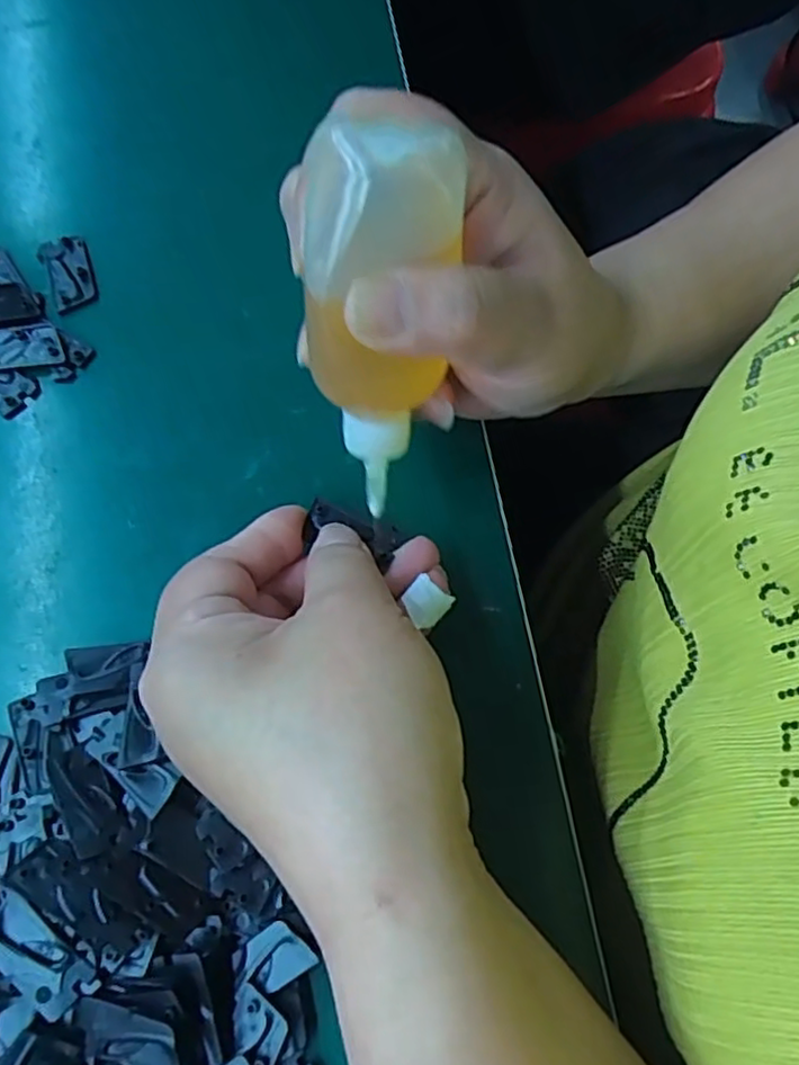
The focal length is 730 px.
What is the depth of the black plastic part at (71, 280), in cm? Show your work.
Endpoints: (58, 239), (82, 308)
Physical span ≈ 3.0 cm
Apparent span = √((82 - 58)² + (308 - 239)²) = 73 px
Distance = focal length · physical span / apparent span = 730 · 3.0 / 73 = 30.0 cm
